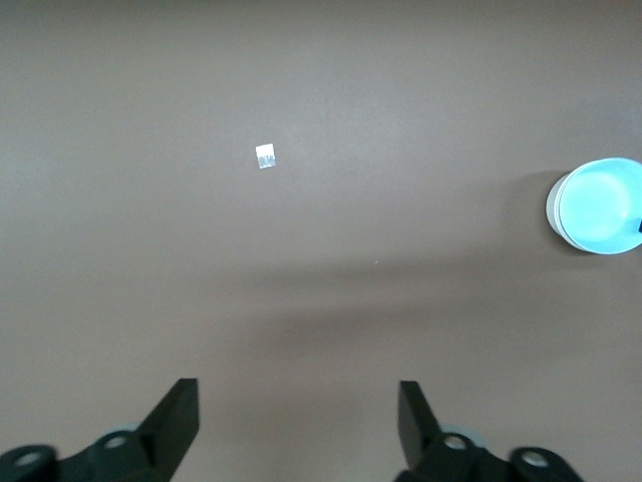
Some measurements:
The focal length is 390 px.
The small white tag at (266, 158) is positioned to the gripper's left.
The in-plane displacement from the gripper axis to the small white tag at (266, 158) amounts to 0.073 meters left and 0.151 meters up.
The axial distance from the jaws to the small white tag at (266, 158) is 0.403 meters.
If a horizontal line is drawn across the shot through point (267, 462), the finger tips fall above it.
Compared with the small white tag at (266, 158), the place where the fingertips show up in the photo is lower.
